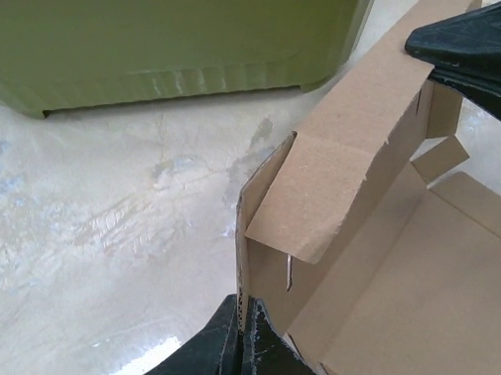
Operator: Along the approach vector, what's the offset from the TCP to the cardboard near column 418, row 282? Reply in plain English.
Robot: It's 9.4 centimeters.
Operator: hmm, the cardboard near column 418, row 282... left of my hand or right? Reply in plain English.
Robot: Right, that's it.
